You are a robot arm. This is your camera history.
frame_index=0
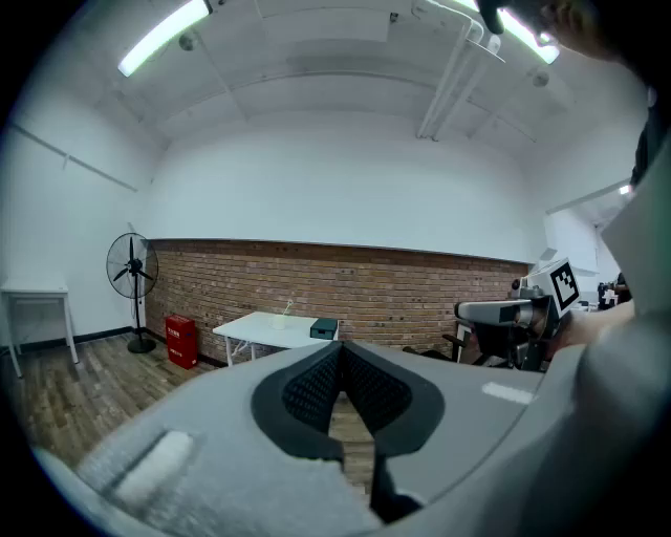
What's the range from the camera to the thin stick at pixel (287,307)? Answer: Depth: 1.44 m.
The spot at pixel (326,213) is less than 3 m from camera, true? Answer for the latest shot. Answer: Yes.
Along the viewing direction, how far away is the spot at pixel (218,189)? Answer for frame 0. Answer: Close to 1.41 m.
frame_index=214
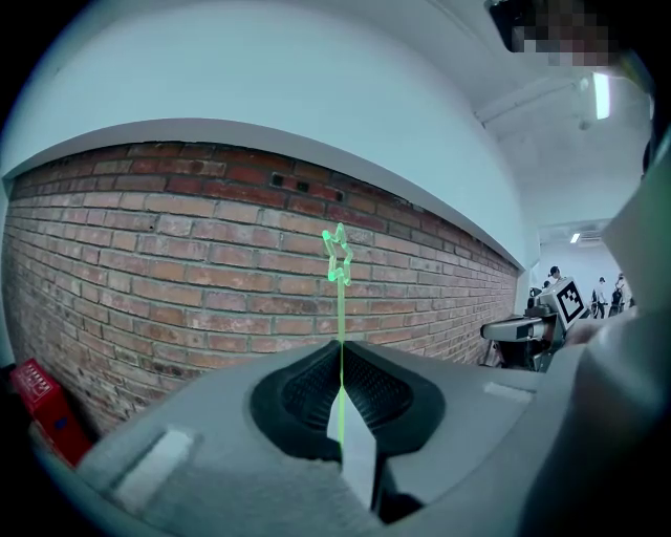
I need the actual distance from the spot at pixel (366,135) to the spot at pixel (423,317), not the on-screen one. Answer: That's roughly 0.73 m.
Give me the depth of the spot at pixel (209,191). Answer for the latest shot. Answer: Looks like 0.34 m.
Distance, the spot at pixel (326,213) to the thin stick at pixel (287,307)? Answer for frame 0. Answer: I'd say 0.94 m.
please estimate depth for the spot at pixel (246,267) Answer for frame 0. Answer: Around 1.49 m.
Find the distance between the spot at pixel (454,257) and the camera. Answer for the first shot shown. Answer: The spot at pixel (454,257) sits about 1.44 m away.
